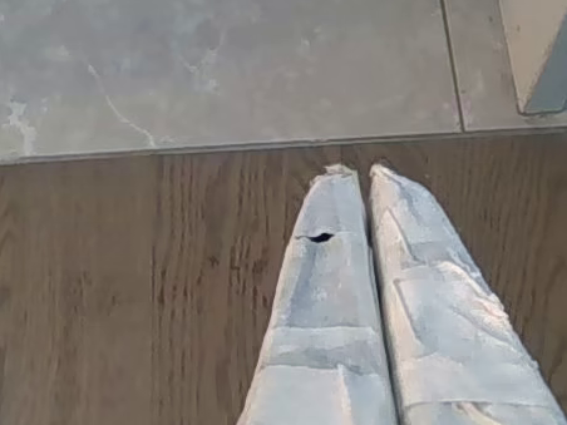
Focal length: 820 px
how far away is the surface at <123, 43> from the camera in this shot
Its depth is about 34.0 in.

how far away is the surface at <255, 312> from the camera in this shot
Its depth is about 28.6 in.

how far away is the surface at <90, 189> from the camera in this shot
Its depth is about 30.8 in.

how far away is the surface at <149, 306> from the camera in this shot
Its depth is about 28.8 in.

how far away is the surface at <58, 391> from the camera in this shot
Its depth is about 27.5 in.

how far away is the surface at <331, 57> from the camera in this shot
Its depth is about 33.4 in.

